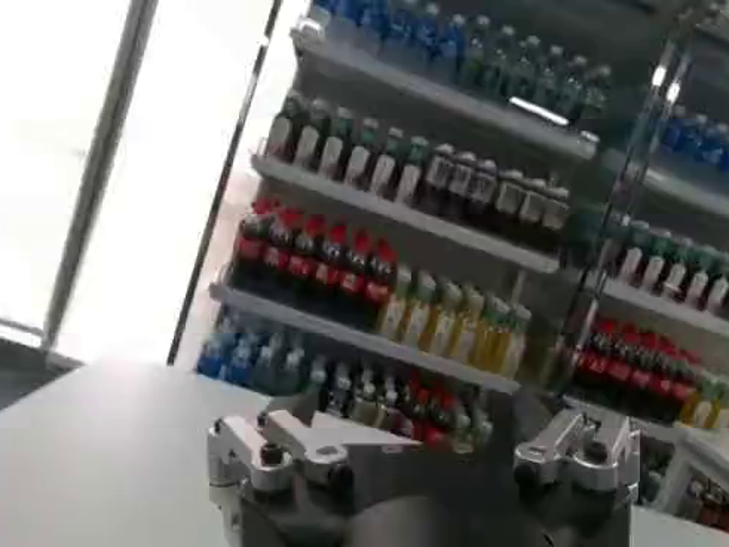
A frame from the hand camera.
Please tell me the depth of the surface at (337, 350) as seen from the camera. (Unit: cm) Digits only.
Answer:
154.6
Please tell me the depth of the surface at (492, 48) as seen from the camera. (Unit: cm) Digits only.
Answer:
133.9
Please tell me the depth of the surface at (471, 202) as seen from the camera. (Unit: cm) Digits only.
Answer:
136.1
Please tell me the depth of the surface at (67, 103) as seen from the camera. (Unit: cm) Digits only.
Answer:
187.8
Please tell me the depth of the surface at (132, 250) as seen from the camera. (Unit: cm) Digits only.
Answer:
192.9
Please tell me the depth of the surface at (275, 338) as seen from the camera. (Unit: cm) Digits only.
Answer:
146.9
